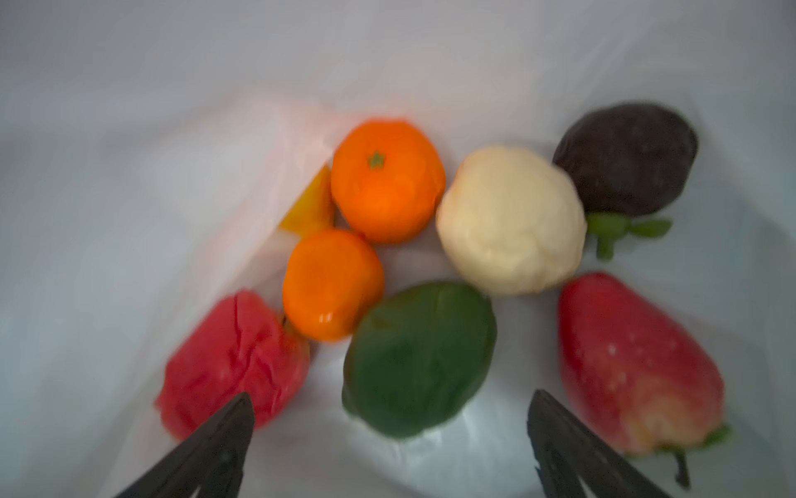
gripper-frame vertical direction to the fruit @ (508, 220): Up
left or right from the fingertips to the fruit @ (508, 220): Right
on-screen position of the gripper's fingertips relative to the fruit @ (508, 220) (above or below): Below
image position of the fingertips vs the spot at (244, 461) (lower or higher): Higher
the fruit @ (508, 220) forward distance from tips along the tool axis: 5 centimetres
